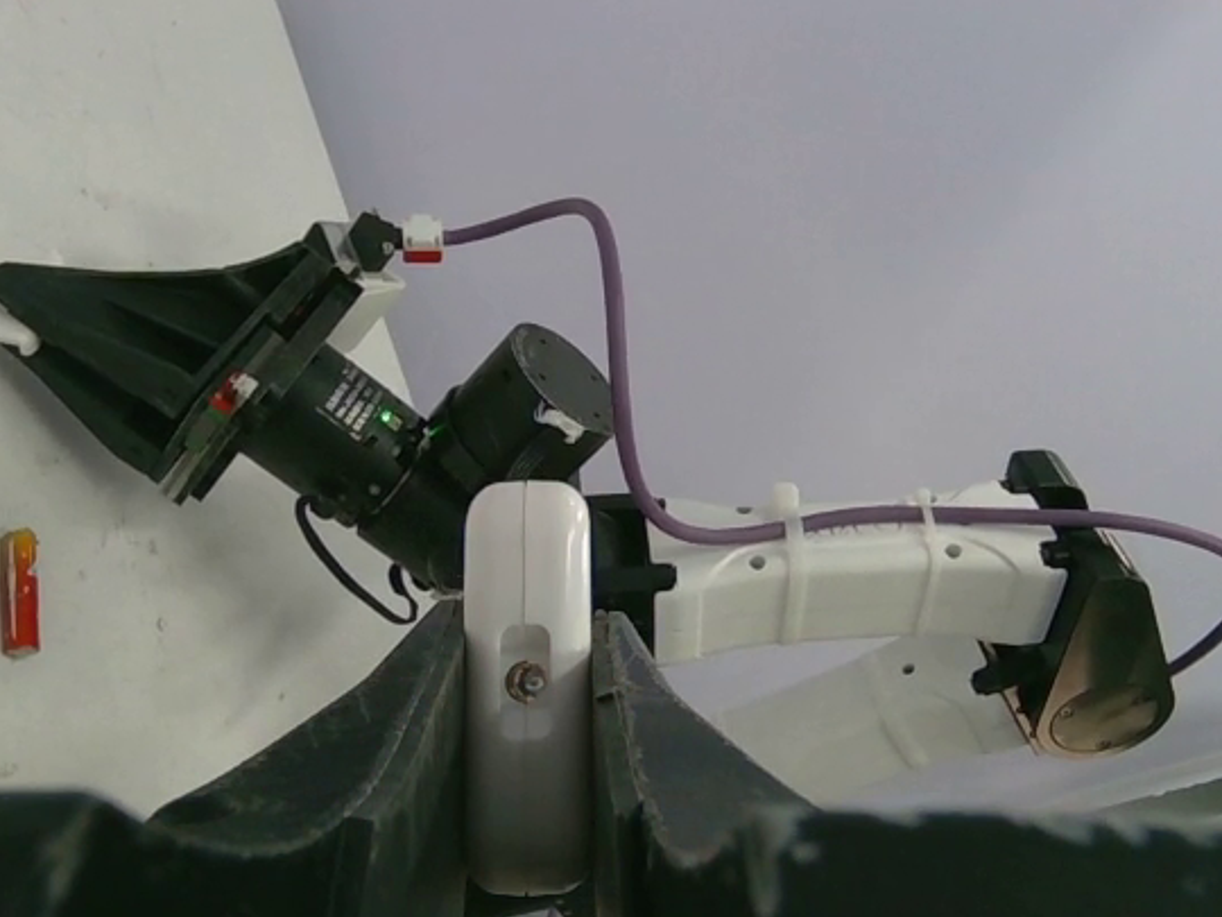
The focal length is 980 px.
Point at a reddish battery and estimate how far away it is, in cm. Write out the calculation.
Pixel: (19, 544)
Edges: (17, 531), (20, 657)
Span in the image = √((20 - 17)² + (657 - 531)²) = 126 px
Actual span ≈ 4.4 cm
Distance from the camera = focal length · actual span / span in the image = 980 · 4.4 / 126 = 34.2 cm
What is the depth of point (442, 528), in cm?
39.7
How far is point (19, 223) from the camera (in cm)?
39.3
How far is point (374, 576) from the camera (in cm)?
62.9
